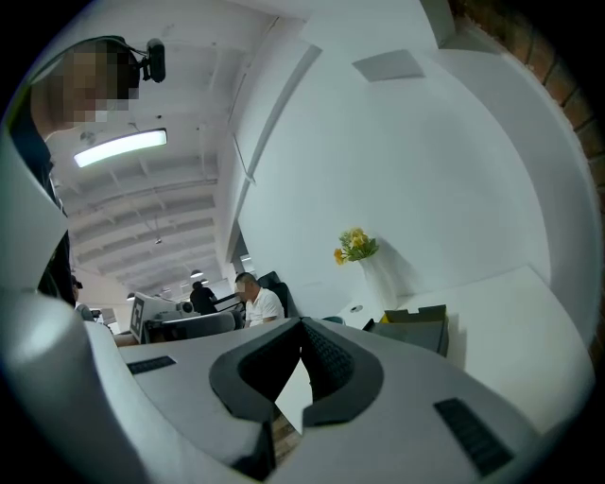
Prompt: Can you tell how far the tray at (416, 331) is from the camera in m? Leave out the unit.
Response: 0.243

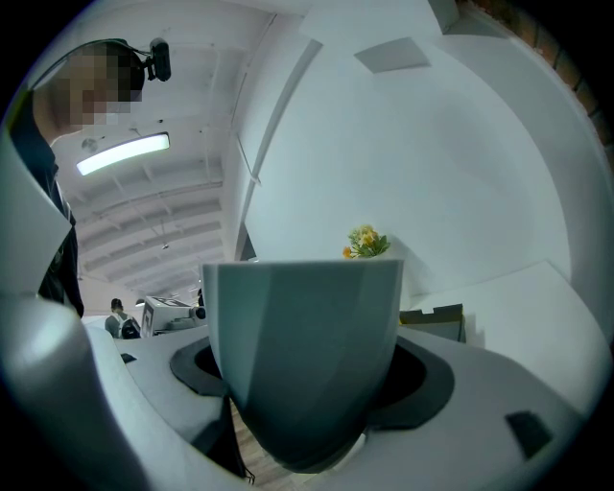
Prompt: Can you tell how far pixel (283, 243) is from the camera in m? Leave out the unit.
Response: 1.307

